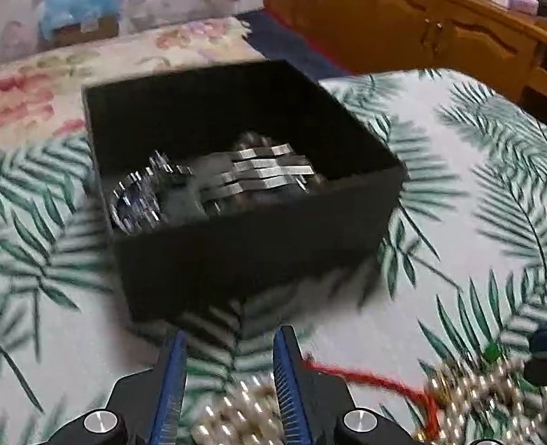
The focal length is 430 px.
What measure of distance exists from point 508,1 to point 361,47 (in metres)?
0.692

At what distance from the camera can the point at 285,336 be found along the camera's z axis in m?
0.112

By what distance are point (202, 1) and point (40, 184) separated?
203.5 cm

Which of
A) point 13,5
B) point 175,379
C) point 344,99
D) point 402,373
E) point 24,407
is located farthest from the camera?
point 13,5

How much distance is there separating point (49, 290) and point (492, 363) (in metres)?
0.213

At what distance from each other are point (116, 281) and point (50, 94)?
95.4 cm

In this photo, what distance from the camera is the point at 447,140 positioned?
0.318 m

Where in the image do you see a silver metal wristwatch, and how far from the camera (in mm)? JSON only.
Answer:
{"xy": [203, 183], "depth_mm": 216}

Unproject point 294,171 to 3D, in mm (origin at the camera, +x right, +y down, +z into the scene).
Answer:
(11, -26, 219)

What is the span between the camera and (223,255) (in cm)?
16.6

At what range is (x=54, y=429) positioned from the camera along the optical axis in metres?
0.136

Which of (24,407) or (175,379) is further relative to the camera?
(24,407)

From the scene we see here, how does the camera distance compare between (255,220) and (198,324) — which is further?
(198,324)

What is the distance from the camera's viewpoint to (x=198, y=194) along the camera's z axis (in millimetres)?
213

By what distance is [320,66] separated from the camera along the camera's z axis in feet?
3.696

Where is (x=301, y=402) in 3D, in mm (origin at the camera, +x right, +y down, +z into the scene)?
(7, 39, 87)

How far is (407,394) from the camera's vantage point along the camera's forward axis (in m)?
0.164

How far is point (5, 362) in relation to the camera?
15.3 centimetres
